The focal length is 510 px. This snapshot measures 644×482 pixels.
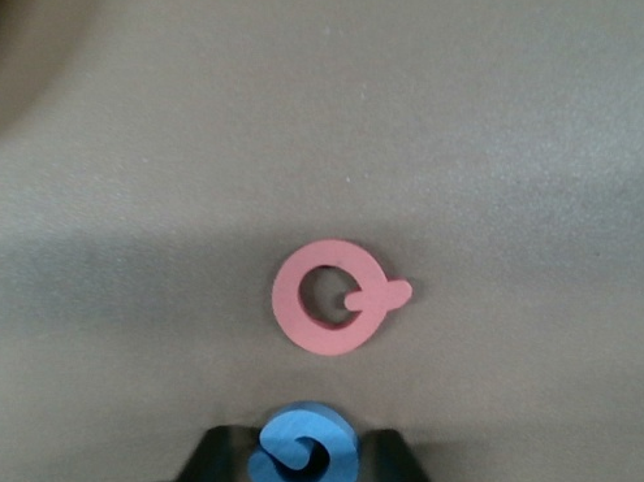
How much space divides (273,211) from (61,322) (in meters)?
0.074

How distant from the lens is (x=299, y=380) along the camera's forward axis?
149 mm

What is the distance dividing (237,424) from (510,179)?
0.354 feet

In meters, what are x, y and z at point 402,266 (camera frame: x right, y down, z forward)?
(0.023, 0.008, 0.145)

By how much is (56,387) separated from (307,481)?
8.3 cm

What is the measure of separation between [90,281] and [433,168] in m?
0.108

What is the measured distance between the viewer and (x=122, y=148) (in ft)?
0.500

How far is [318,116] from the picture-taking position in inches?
5.78

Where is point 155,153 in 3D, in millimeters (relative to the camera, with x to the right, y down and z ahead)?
(-49, -26, 151)

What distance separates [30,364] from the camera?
6.15 inches

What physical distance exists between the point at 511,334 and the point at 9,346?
15.3cm

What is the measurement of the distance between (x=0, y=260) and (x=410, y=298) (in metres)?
0.125

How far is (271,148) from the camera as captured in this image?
5.83 inches

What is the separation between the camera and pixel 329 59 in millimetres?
146

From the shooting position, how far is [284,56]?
147mm

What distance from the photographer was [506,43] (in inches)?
5.56

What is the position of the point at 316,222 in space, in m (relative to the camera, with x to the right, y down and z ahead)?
(-0.001, -0.005, 0.147)

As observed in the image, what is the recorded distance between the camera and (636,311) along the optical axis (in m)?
0.139
